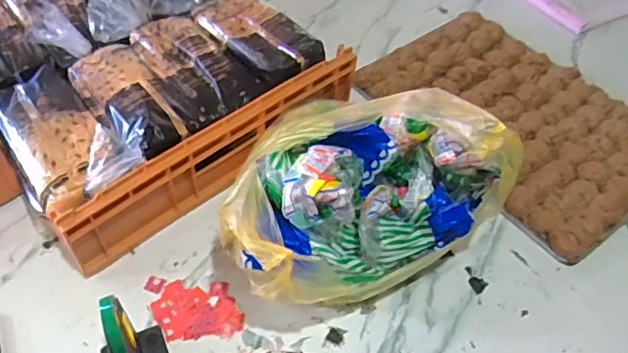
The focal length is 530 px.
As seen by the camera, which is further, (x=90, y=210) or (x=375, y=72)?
(x=375, y=72)

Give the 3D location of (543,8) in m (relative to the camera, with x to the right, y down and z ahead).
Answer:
(0.427, -0.316, 1.029)

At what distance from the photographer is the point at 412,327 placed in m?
0.655

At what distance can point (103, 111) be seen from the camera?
689 millimetres

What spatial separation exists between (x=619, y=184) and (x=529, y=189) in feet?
0.447

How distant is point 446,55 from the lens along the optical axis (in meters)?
0.928

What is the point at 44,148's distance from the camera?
24.54 inches

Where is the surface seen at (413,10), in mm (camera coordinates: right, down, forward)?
(190, -320, 1035)

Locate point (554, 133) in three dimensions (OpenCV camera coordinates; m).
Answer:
(0.352, -0.063, 0.814)

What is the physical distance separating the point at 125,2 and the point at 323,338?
1.835ft

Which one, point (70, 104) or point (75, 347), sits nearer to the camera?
point (75, 347)

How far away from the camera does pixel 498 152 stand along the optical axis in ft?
1.787

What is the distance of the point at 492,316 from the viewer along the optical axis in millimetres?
671

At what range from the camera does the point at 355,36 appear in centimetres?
96.8

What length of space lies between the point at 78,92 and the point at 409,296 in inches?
20.47

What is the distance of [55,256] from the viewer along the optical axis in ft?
2.247

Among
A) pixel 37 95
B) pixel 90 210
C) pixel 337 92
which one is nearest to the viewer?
pixel 90 210

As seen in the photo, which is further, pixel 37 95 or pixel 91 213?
pixel 37 95

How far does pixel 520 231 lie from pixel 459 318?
0.537 ft

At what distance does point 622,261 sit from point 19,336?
773 millimetres

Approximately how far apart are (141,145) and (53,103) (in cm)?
15.4

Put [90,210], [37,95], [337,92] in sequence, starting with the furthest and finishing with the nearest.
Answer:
[337,92] → [37,95] → [90,210]

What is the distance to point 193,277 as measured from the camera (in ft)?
2.228
